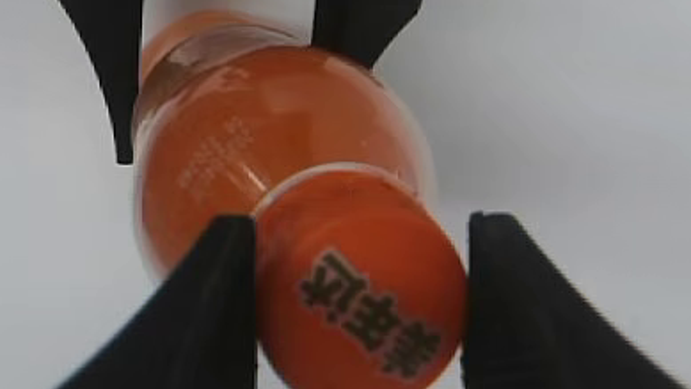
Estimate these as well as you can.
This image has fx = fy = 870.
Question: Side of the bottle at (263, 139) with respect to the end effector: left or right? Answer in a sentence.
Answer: The bottle at (263, 139) lies to the gripper's left.

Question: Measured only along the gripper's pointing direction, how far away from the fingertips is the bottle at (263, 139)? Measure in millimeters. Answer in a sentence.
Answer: Along the gripper's pointing direction, the bottle at (263, 139) lies ahead of the fingertips by 29 millimeters.

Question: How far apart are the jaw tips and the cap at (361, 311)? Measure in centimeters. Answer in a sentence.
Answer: The distance separating the cap at (361, 311) from the fingertips is 0.9 centimeters.

